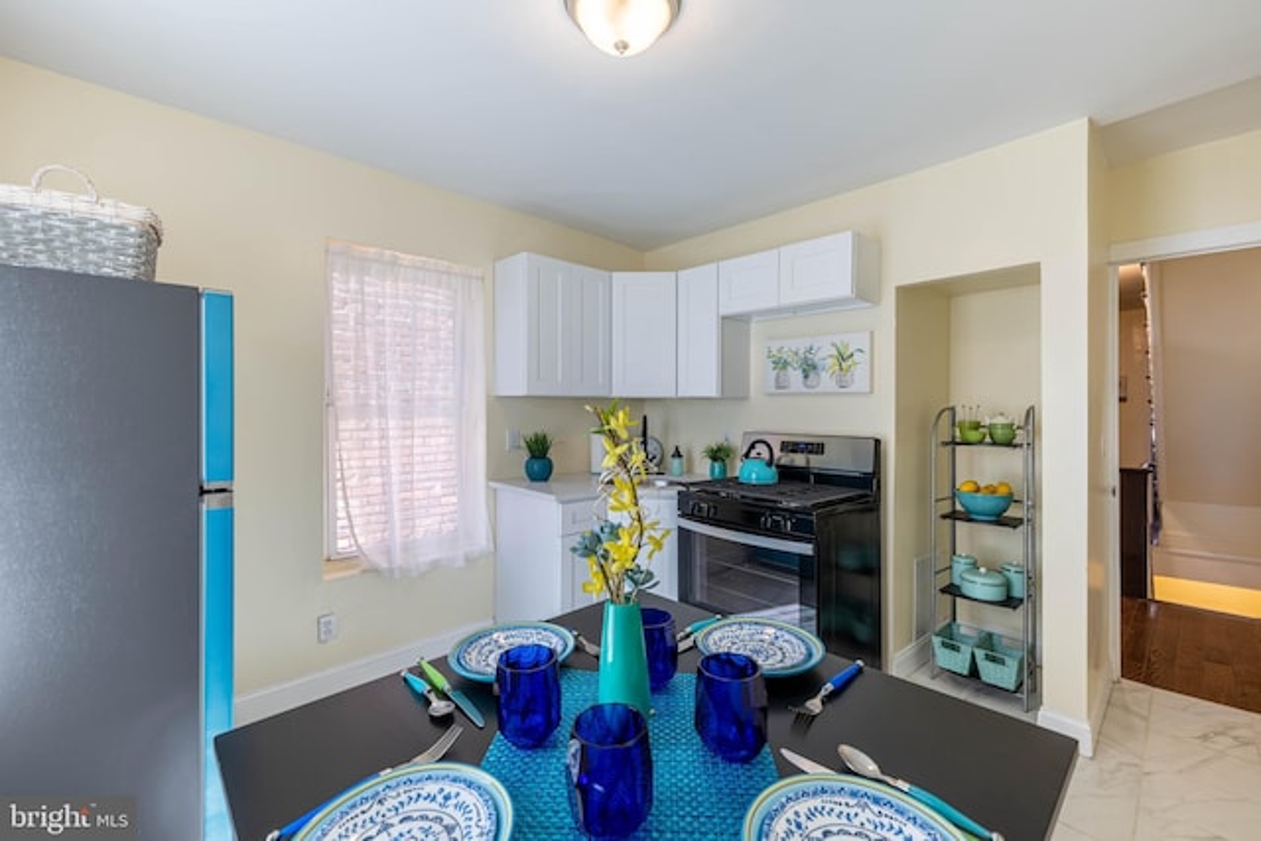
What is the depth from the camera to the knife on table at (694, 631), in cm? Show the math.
Opposite edges: (716, 615), (678, 653)
True size across the line of sight ≈ 11.9 cm
Size in the image = √((716 - 678)² + (653 - 615)²) = 54 px
Focal length ≈ 560 px
Depth = focal length × true size / size in the image = 560 × 11.9 / 54 = 123.4 cm
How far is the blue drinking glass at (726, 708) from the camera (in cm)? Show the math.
Opposite edges: (730, 652), (730, 762)
True size across the line of sight ≈ 15.8 cm
Size in the image = 762 - 652 = 110 px
Depth = focal length × true size / size in the image = 560 × 15.8 / 110 = 80.4 cm
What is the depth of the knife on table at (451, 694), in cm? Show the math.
Opposite edges: (418, 662), (485, 724)
True size across the line of sight ≈ 16.1 cm
Size in the image = √((485 - 418)² + (724 - 662)²) = 91 px
Depth = focal length × true size / size in the image = 560 × 16.1 / 91 = 99.1 cm
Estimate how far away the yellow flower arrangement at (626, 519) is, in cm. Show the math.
Opposite edges: (628, 408), (607, 600)
True size across the line of sight ≈ 29.9 cm
Size in the image = √((628 - 607)² + (600 - 408)²) = 193 px
Depth = focal length × true size / size in the image = 560 × 29.9 / 193 = 86.8 cm
